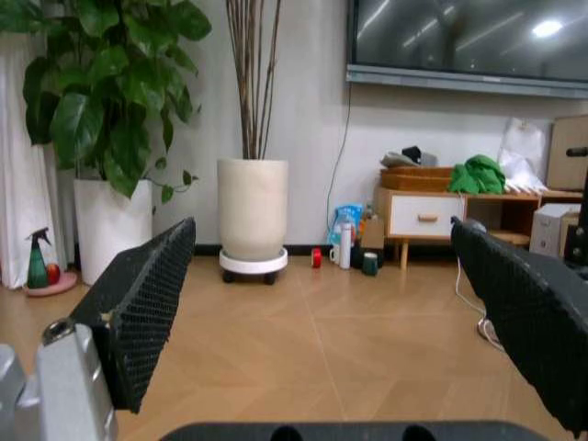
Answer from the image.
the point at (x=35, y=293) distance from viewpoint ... 136.2 cm
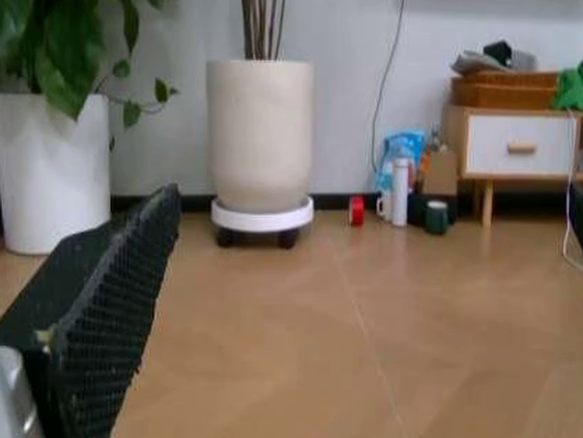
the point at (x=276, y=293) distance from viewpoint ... 132.2 cm
